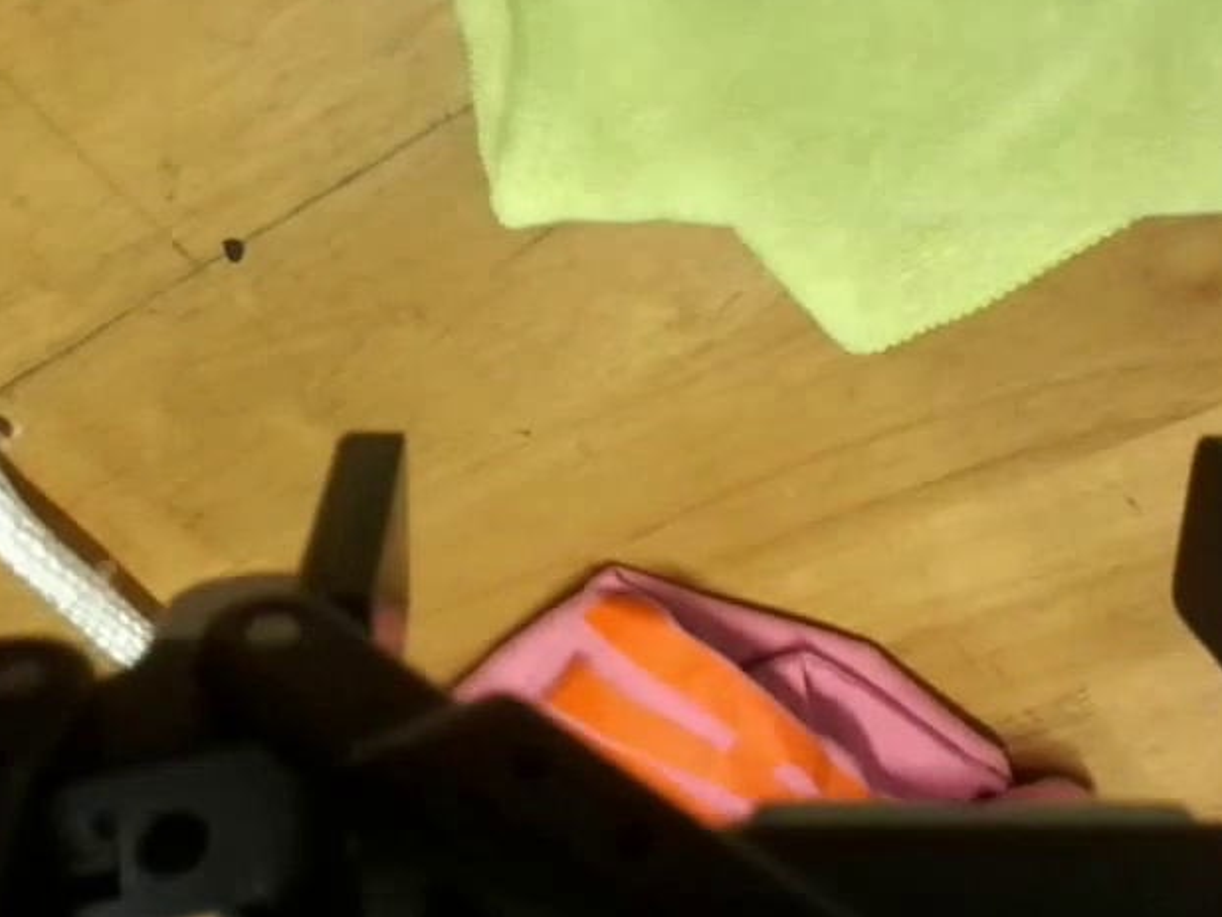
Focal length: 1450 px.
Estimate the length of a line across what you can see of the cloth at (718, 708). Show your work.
True size ≈ 14.5 cm
Edges: (503, 643), (997, 793)
Apparent size = √((997 - 503)² + (793 - 643)²) = 516 px
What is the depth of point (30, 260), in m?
0.330
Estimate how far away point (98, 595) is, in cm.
38.4
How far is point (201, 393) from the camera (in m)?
0.351
